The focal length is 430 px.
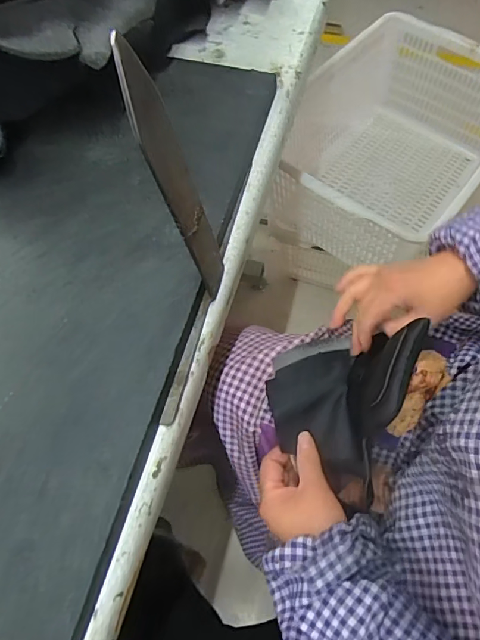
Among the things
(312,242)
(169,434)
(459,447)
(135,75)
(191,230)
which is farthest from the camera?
(312,242)

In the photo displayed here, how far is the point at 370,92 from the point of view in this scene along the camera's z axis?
1.07 m

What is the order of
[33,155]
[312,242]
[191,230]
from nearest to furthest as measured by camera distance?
[191,230]
[33,155]
[312,242]

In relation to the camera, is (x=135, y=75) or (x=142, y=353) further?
(x=142, y=353)

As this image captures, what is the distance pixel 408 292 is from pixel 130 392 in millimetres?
261

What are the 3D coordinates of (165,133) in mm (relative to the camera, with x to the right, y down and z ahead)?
(-43, -118, 271)

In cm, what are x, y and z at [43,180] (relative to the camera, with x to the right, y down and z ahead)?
(-19.1, -14.4, 46.3)

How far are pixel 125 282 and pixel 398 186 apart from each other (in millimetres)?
837

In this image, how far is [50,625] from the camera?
0.31 meters

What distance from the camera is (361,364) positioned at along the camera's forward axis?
1.496ft

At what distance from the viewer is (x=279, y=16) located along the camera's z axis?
0.58 metres

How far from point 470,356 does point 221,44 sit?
1.655 ft

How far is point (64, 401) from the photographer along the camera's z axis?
1.200 ft

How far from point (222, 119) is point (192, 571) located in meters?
0.91

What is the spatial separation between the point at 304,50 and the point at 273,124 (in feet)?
0.49

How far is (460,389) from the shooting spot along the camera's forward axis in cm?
38.8

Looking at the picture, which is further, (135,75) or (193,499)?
(193,499)

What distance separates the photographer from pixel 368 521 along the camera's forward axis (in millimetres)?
350

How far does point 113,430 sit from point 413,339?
0.794 ft

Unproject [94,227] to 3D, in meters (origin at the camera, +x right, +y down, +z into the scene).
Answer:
(-0.132, -0.091, 0.431)

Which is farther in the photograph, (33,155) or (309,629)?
(33,155)

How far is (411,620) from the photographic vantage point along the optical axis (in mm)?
313

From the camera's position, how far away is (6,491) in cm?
34.5
